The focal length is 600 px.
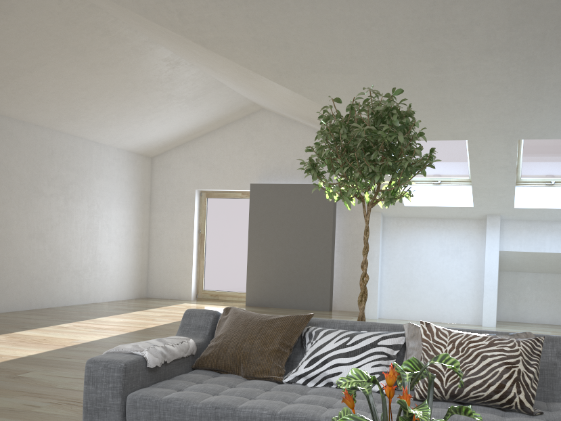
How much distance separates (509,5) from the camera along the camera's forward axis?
5.26 metres

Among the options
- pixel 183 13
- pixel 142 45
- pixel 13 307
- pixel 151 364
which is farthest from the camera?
pixel 13 307

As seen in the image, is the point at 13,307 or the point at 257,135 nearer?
the point at 13,307

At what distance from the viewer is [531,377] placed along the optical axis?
239 cm

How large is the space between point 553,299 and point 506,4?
19.1 feet

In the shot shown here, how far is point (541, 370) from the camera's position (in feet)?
8.72

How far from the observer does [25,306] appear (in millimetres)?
9277

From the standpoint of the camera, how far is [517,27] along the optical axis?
17.9ft

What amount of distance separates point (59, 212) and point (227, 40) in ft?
16.0

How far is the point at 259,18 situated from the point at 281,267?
18.3 feet

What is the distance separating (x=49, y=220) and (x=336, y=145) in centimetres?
743

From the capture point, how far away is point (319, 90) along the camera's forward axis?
273 inches

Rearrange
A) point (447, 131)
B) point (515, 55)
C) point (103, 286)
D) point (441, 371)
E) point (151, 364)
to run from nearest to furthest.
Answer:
point (441, 371), point (151, 364), point (515, 55), point (447, 131), point (103, 286)

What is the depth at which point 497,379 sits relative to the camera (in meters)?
2.39

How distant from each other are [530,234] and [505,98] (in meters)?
3.20

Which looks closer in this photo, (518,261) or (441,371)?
(441,371)

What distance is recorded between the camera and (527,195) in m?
8.54

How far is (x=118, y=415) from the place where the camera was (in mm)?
2601

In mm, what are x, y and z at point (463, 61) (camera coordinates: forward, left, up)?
(6029, -1846, 1496)

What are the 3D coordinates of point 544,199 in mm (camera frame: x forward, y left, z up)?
(8442, -3832, 175)

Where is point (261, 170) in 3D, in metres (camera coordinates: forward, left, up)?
(11.47, 0.34, 0.73)

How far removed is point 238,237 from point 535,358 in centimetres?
951

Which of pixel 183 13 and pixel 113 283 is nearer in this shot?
pixel 183 13
